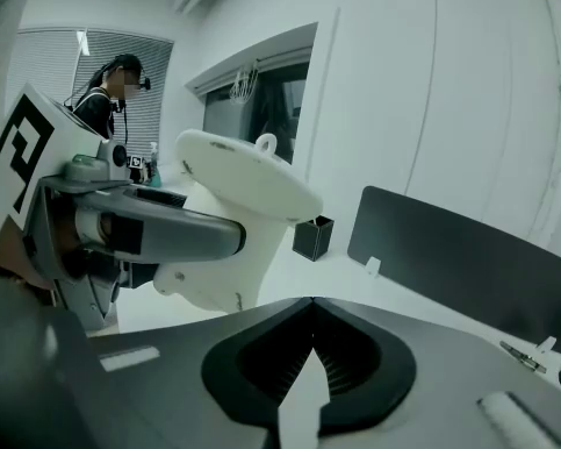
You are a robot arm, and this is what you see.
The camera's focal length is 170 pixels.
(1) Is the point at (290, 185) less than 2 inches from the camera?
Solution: No.
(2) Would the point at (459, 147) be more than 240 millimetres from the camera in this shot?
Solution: Yes.
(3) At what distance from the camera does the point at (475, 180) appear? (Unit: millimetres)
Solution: Around 342 millimetres.
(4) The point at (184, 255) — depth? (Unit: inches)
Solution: Around 3.6 inches.
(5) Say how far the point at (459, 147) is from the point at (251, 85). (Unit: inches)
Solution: Around 59.0 inches.
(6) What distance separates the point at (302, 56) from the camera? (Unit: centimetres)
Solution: Around 81.9 centimetres.
